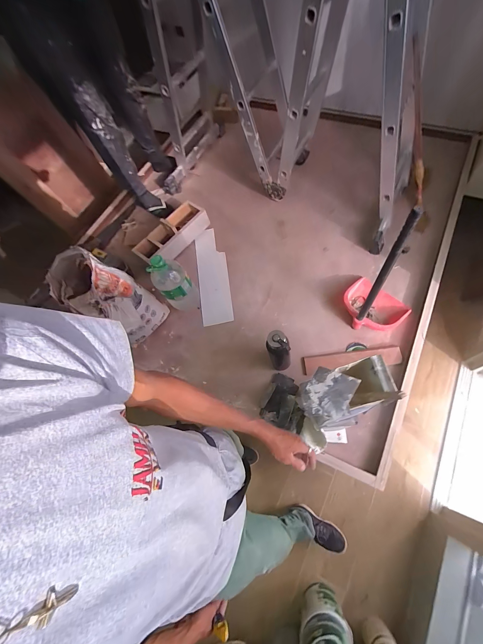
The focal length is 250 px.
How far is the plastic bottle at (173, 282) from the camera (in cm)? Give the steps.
Edges: (152, 256), (198, 308)
True size ≈ 30.2 cm
Apparent size = √((198 - 152)² + (308 - 256)²) = 69 px
Distance from the camera = focal length × true size / apparent size = 250 × 30.2 / 69 = 109.4 cm
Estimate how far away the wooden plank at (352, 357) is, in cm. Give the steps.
Edges: (302, 366), (401, 354)
True size ≈ 42.3 cm
Apparent size = √((401 - 302)² + (366 - 354)²) = 100 px
Distance from the camera = focal length × true size / apparent size = 250 × 42.3 / 100 = 105.8 cm
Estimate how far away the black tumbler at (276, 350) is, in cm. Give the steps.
Edges: (272, 330), (286, 369)
True size ≈ 15.9 cm
Apparent size = √((286 - 272)² + (369 - 330)²) = 41 px
Distance from the camera = focal length × true size / apparent size = 250 × 15.9 / 41 = 97.0 cm
